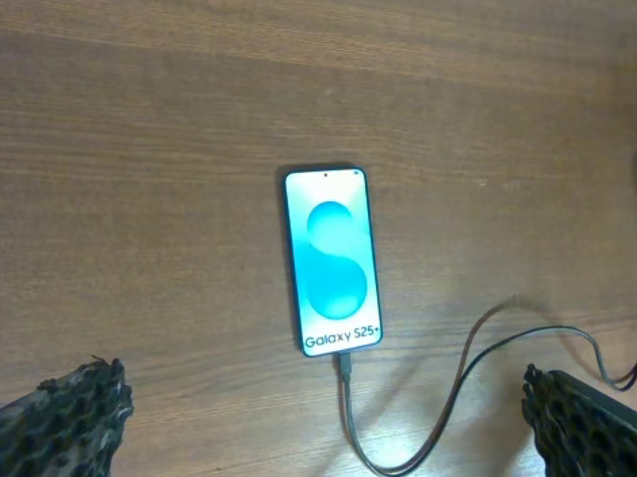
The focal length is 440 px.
**Question:** If I wanted my jaws lined up with the phone located at x=325, y=192, how far would I slide sideways in centimeters? Number only. Use signs: + is right.
**Answer:** -0.9

**Question:** Need depth of the phone located at x=325, y=192 from the camera. (Unit: centimeters) Number only.
**Answer:** 37.9

